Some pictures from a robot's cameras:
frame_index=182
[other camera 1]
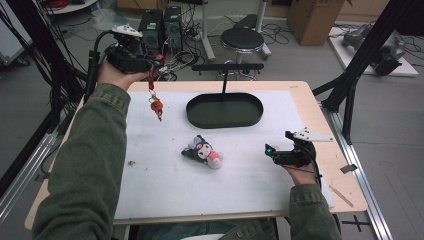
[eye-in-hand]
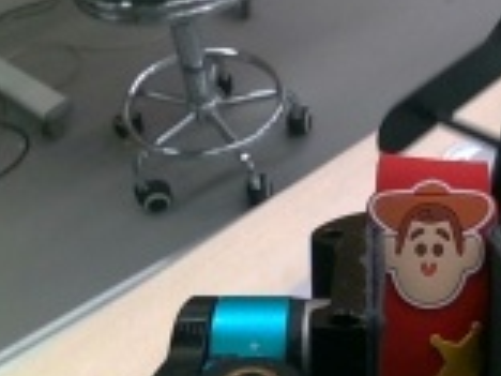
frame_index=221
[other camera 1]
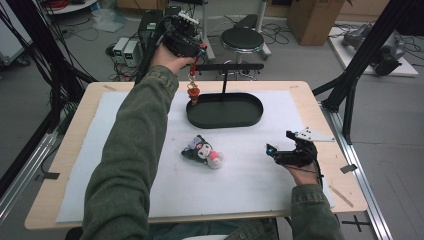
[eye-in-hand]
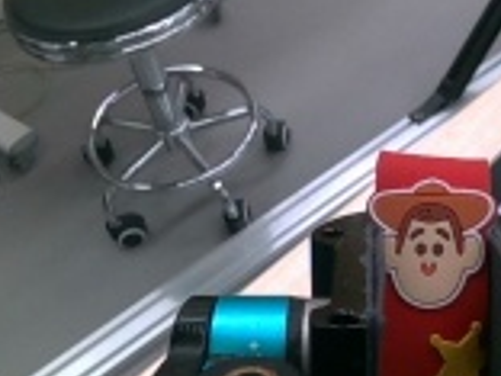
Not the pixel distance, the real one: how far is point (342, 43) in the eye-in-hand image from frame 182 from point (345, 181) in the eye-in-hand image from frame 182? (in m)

It's about 1.2 m.

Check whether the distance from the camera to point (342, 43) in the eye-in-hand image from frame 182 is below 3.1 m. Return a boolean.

true

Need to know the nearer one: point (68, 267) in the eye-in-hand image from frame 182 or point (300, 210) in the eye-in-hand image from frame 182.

Point (300, 210) in the eye-in-hand image from frame 182 is in front.

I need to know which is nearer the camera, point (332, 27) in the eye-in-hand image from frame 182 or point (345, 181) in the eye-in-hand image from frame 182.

Should be point (345, 181) in the eye-in-hand image from frame 182.

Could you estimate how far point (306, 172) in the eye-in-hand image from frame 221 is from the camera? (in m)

1.4 m or so.

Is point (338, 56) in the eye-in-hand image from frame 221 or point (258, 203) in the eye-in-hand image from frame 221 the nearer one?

Point (258, 203) in the eye-in-hand image from frame 221.

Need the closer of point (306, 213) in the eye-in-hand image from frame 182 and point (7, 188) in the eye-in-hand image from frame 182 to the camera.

That would be point (306, 213) in the eye-in-hand image from frame 182.

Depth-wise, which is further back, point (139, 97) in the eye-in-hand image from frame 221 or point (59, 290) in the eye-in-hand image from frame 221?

Point (139, 97) in the eye-in-hand image from frame 221 is the more distant one.

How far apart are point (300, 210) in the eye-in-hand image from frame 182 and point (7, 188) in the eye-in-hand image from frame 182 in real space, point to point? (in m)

Estimated: 1.1 m.

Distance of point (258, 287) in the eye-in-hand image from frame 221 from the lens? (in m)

Approximately 0.5 m.

